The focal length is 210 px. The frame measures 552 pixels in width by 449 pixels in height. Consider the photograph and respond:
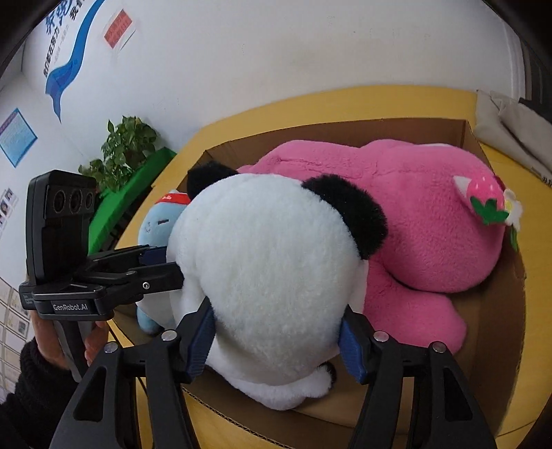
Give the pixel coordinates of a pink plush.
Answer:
[421, 214]

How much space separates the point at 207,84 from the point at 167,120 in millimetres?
338

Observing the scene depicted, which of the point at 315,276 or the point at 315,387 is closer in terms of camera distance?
the point at 315,276

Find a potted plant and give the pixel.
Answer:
[123, 144]

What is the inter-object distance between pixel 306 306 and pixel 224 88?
33.11 inches

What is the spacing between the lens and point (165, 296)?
0.569ft

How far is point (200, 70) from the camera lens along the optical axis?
0.609 m

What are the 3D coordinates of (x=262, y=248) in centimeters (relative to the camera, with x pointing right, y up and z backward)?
(-0.6, -0.6, -10.6)

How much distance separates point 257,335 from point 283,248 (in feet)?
0.164

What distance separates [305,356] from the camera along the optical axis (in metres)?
0.112

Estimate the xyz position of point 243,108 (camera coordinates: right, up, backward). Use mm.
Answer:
(-118, 491, -710)

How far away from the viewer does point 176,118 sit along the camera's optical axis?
0.835 m

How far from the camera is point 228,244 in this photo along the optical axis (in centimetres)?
10.9

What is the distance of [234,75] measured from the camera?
60.0 centimetres

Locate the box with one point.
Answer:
(489, 311)

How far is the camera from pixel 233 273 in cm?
10.8

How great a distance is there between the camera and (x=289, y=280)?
0.339 feet

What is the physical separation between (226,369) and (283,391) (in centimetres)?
4.9

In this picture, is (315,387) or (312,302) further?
(315,387)

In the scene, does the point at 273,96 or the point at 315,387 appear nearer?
the point at 315,387
